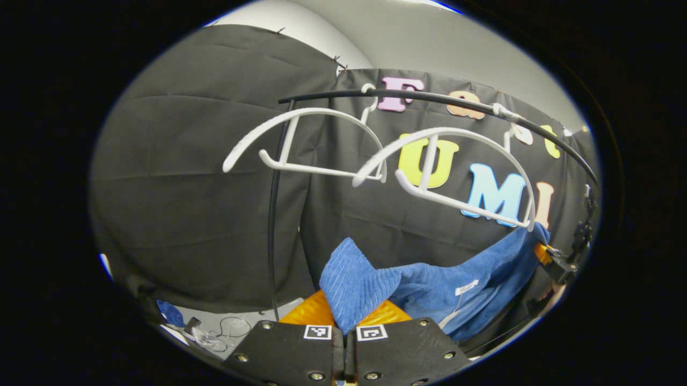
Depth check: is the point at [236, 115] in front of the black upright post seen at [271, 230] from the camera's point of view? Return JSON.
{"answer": false}

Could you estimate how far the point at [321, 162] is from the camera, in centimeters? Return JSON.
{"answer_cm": 106.4}

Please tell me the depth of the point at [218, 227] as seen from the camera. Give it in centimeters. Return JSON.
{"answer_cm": 66.6}

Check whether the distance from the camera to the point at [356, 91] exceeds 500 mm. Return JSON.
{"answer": false}

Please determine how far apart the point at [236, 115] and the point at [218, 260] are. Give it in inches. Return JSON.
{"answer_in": 33.7}

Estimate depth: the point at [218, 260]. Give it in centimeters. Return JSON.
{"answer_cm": 67.6}

